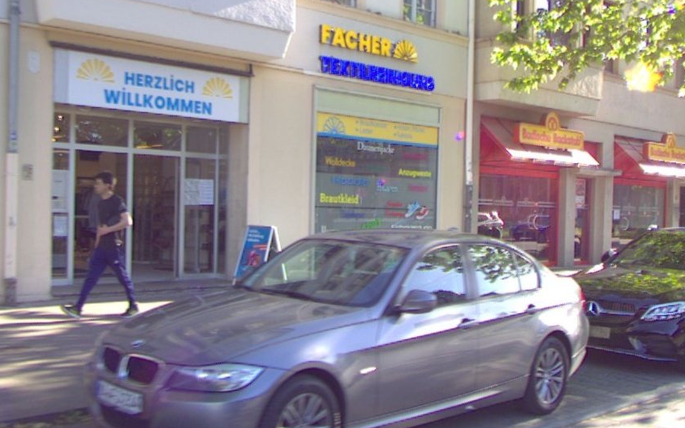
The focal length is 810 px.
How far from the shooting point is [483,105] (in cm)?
1782

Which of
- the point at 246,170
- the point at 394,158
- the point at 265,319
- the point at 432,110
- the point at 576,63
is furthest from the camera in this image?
the point at 394,158

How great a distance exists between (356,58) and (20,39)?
20.7 feet

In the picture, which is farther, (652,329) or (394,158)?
(394,158)

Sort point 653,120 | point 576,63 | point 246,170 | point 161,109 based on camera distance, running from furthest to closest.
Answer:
point 653,120 > point 576,63 > point 246,170 > point 161,109

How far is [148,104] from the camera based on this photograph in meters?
12.0

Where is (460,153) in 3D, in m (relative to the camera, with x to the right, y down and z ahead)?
(2.47, -1.23, 17.24)

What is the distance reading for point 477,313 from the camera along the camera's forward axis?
5.84 meters

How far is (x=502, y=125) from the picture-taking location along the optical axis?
18.1 meters

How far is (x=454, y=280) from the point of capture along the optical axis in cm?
616

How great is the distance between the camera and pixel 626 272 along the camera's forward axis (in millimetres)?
8995

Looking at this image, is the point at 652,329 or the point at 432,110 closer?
the point at 652,329

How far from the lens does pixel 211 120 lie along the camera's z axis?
13.9 metres

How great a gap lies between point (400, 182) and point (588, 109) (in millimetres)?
6315

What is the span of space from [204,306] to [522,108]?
582 inches

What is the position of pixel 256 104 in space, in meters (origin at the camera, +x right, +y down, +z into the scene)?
(-1.45, -1.77, 13.50)

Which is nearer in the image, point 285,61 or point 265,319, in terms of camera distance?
point 265,319

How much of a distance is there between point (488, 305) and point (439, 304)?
22.3 inches

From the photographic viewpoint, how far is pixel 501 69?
17.1 metres

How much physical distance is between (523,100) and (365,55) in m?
4.58

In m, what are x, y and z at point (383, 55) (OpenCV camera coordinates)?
(0.76, -2.91, 15.53)

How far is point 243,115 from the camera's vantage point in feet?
43.6

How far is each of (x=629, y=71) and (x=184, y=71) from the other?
41.0 ft
